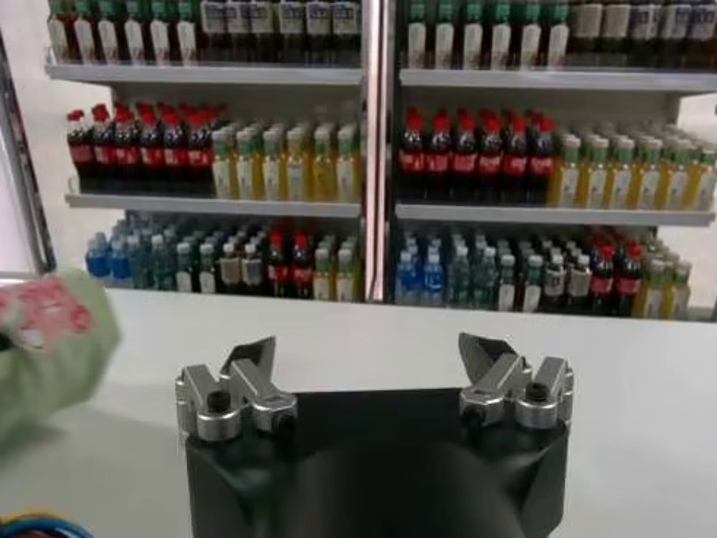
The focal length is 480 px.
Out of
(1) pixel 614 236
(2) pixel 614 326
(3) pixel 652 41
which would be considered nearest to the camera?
(2) pixel 614 326

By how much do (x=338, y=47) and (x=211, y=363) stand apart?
3.597ft

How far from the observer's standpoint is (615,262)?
1.367m

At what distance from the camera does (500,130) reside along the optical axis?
1338 millimetres

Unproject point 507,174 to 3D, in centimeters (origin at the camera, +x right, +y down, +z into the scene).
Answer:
(41.9, -26.4, 132.6)

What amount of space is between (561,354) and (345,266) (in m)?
1.009

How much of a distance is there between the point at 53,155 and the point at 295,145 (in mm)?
1451

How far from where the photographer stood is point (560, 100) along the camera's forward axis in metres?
1.517

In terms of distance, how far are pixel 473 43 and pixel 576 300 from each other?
0.783 metres

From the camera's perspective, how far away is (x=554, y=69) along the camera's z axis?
1243 mm

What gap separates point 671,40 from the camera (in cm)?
118.9

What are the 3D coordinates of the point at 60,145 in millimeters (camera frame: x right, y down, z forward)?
(-1327, -550, 2177)

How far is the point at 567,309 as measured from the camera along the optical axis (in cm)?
139.5

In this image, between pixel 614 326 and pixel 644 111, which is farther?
pixel 644 111

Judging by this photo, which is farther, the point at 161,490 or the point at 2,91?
the point at 2,91

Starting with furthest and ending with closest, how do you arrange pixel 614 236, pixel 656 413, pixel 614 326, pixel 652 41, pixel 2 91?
pixel 2 91 → pixel 614 236 → pixel 652 41 → pixel 614 326 → pixel 656 413

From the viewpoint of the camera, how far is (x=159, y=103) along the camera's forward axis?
1651mm

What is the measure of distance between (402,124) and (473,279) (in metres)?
0.502

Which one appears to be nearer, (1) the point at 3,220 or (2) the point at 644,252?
(2) the point at 644,252

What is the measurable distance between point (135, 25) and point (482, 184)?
1.052 metres

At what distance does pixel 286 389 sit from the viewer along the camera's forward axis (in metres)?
0.438

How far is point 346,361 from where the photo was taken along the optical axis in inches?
18.75

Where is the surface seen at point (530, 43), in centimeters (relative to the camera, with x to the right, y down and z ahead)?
(45.3, -59.2, 123.3)
